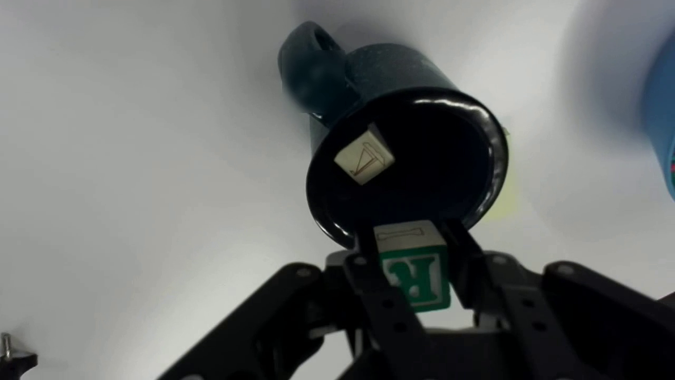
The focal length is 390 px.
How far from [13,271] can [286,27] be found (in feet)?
1.04

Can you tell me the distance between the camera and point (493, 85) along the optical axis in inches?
10.80

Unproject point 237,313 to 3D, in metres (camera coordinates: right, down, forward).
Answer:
(-0.027, 0.032, 0.101)

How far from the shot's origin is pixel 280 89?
26.1 centimetres

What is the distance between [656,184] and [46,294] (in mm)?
561

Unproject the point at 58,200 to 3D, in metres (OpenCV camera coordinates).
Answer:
(-0.215, 0.006, 0.296)

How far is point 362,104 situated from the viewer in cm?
17.3

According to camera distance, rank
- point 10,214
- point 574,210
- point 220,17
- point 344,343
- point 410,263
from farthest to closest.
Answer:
point 344,343 > point 574,210 > point 10,214 > point 220,17 > point 410,263

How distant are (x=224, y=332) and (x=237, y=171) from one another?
21.5 cm

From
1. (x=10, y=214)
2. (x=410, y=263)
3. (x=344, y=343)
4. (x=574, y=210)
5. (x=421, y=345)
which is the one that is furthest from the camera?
(x=344, y=343)

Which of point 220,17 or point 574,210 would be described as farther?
point 574,210

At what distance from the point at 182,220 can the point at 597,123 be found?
341 mm

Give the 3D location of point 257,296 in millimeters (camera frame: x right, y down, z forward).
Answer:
(-23, 29, 108)

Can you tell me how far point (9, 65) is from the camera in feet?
0.77

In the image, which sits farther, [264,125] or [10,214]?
[10,214]

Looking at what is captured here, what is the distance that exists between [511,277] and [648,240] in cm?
37.7

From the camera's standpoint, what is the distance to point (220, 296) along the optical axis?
383mm

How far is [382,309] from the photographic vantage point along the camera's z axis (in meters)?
0.10

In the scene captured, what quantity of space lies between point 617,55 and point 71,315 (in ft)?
1.69

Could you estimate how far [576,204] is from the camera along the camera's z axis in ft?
1.16

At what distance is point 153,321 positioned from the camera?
395 mm

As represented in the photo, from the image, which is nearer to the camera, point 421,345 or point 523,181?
point 421,345

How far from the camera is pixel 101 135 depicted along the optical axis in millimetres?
268
